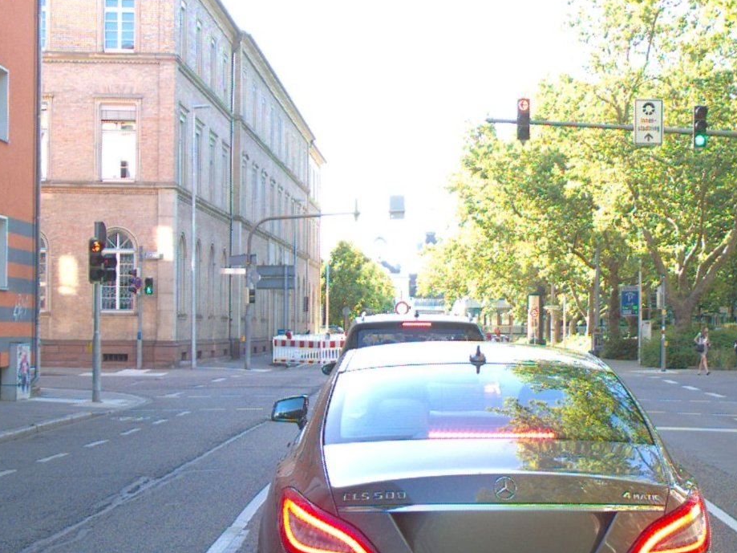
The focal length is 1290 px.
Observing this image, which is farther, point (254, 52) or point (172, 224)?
point (254, 52)

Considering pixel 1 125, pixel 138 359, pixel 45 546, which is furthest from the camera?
pixel 138 359

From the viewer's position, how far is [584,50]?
4703 cm

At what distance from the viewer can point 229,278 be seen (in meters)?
56.5

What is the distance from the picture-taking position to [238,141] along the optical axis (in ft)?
188

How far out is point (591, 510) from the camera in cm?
451

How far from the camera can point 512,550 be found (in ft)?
15.0

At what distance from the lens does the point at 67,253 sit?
148 feet

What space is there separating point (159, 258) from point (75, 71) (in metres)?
6.72

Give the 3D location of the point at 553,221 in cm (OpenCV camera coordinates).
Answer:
(949, -265, 6598)

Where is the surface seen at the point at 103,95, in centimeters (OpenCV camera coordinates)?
(-899, -588, 4514)

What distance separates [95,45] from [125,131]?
9.61ft

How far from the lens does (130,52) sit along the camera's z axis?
45.3 m

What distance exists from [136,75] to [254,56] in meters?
16.1

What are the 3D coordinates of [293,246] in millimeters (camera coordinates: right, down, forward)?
(-4363, -1642, 76459)

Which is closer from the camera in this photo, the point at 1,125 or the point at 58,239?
the point at 1,125

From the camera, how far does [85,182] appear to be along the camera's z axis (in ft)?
148

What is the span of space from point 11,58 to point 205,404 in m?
7.52

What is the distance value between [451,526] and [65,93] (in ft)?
140

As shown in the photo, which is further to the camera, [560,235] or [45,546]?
[560,235]

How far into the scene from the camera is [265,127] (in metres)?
66.6

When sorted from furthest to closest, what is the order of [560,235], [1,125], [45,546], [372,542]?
[560,235], [1,125], [45,546], [372,542]

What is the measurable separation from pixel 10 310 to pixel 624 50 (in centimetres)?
2997
